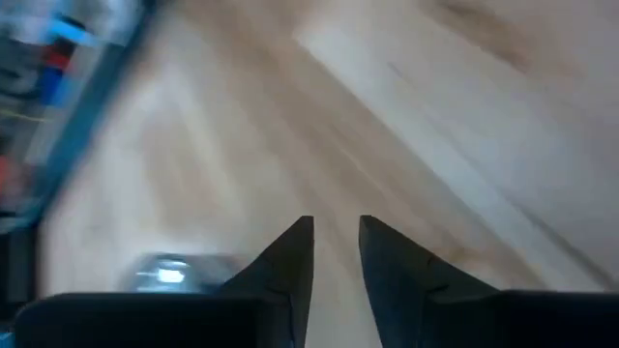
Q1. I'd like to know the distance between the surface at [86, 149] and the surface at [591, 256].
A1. 44.1 cm

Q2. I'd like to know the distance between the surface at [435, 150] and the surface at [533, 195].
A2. 3.4 cm

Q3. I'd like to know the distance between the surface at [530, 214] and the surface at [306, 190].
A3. 8.8 cm

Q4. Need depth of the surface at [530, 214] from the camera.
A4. 9.3 cm

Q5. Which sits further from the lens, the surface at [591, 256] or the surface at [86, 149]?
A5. the surface at [86, 149]

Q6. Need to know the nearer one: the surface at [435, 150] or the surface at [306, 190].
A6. the surface at [435, 150]

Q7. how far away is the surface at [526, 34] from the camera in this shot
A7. 10.3 cm

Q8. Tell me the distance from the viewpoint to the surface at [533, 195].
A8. 9.4 cm

